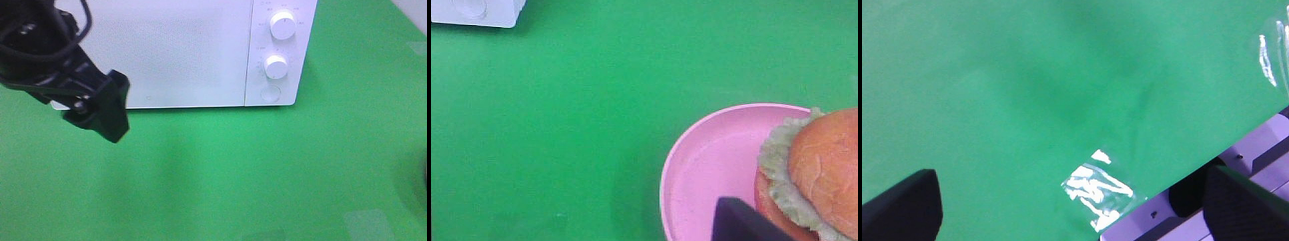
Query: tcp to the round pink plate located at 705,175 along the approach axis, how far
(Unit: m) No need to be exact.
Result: 0.27 m
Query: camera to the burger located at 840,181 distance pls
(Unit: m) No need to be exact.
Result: 0.33 m
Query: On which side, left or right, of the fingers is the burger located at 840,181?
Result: Right
